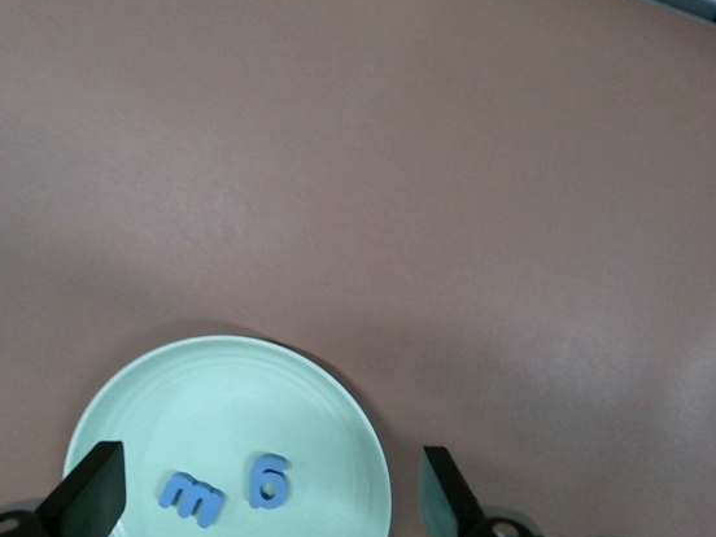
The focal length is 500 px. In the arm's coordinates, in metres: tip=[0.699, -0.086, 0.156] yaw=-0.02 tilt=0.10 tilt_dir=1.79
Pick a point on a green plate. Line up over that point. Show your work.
Green plate: at (275, 367)
Going straight down, the gripper lands at: (295, 382)
Gap right in the image ~ -0.012 m
Gap up in the image ~ 0.010 m
Image right, in the arm's axes = (cos(yaw), sin(yaw)) = (cos(-0.02), sin(-0.02)) = (1.000, -0.020)
Image up, in the arm's axes = (-sin(yaw), cos(yaw)) = (0.020, 1.000)
Move = gap right * image right + gap up * image up = -0.012 * (1.000, -0.020) + 0.010 * (0.020, 1.000) = (-0.012, 0.010) m
Target = tip + move = (0.699, -0.086) + (-0.012, 0.010) = (0.687, -0.076) m
Length of the move = sqrt((-0.012)**2 + 0.010**2) = 0.016 m
Already lined up (within 0.02 m)? 0.016 < 0.02, so yes
